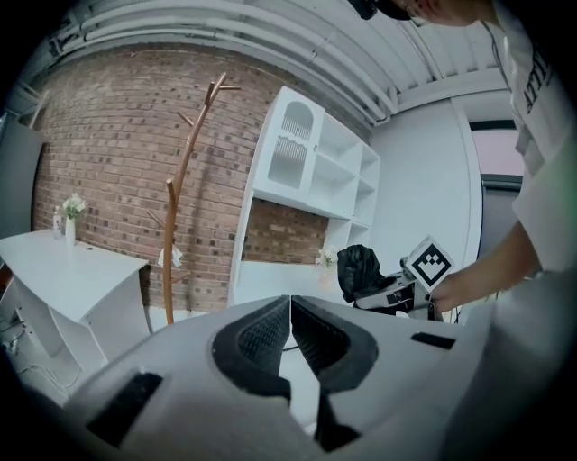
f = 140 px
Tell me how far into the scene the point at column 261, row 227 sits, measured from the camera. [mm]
~956 mm.
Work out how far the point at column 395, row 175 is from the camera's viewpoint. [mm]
~1170 mm.
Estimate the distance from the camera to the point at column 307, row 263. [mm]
~1187 mm.
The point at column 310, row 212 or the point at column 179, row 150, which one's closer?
The point at column 179, row 150.
